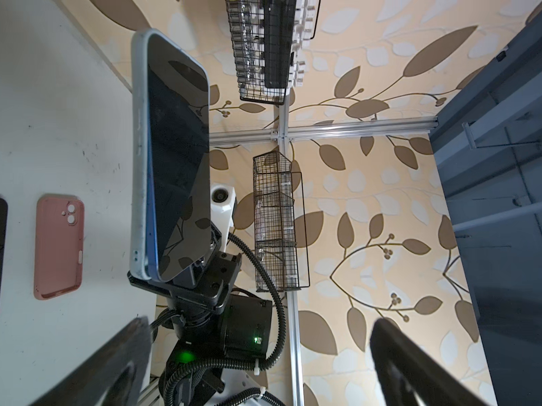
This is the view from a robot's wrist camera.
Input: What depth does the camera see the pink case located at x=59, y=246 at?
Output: Around 365 mm.
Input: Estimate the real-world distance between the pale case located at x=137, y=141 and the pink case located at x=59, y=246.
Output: Around 379 mm.
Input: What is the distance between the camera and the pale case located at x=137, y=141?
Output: Around 128 mm.
